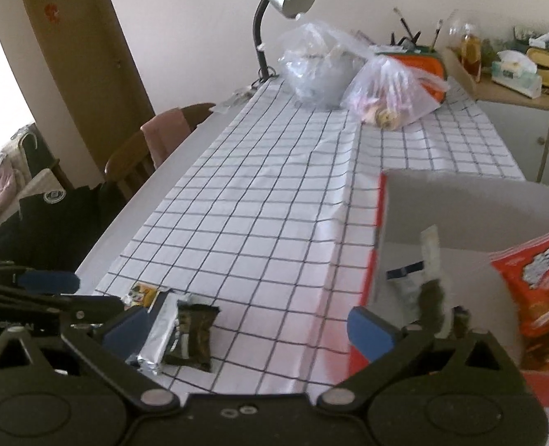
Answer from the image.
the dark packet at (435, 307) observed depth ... 25.3 centimetres
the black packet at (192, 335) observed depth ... 30.1 centimetres
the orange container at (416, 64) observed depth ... 57.3 centimetres
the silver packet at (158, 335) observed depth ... 31.6 centimetres
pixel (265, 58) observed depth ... 92.3 centimetres
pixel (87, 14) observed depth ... 171.2 centimetres
